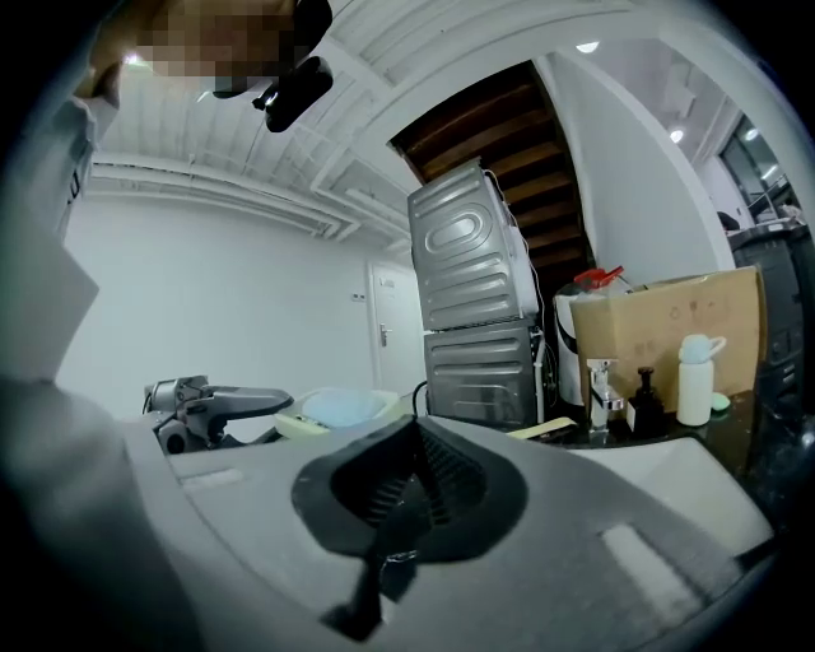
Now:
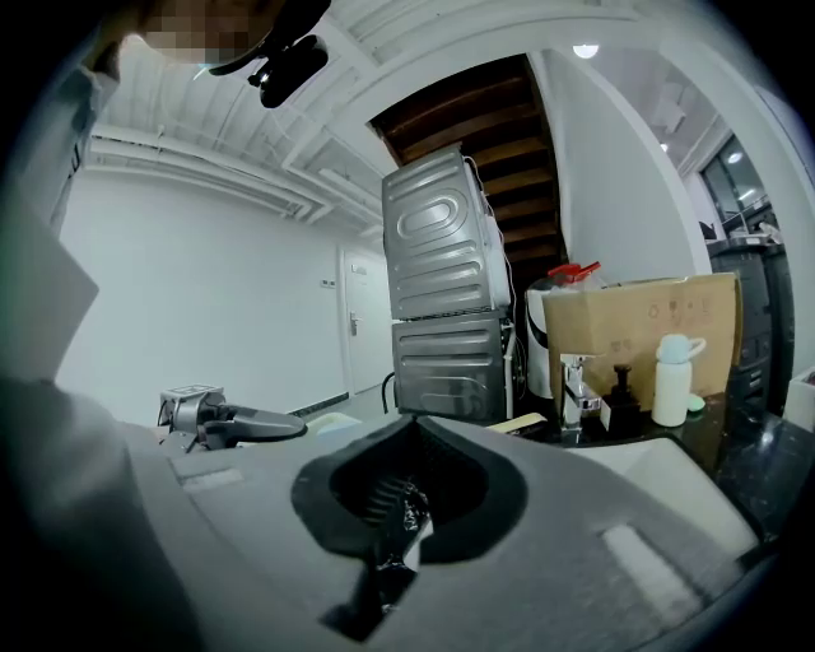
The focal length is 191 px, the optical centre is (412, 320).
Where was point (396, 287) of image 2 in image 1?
[427, 299]
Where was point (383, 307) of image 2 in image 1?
[413, 318]
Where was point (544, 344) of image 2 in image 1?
[574, 350]
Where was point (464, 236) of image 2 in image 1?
[489, 248]
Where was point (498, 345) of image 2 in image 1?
[528, 353]
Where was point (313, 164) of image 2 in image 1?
[339, 185]
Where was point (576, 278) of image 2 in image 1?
[601, 283]
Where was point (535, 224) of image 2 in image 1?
[559, 228]
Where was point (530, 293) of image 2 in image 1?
[558, 299]
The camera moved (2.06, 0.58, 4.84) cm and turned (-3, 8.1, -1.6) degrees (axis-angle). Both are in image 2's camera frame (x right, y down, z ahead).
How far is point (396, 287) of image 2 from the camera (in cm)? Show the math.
Same point in image 1: (427, 299)
Lens distortion: small
Corrected for the turn = (427, 299) rotated by (3, -8.1, 1.6) degrees = (401, 289)
Parallax in x = 401 − 396 = 5 px, too small to triangulate
Depth by eye ≈ 94.3 cm
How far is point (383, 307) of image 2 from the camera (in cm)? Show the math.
Same point in image 1: (413, 318)
Lens distortion: small
Corrected for the turn = (413, 318) rotated by (3, -8.1, 1.6) degrees = (386, 308)
Parallax in x = 386 − 383 = 3 px, too small to triangulate
Depth by eye ≈ 331.7 cm
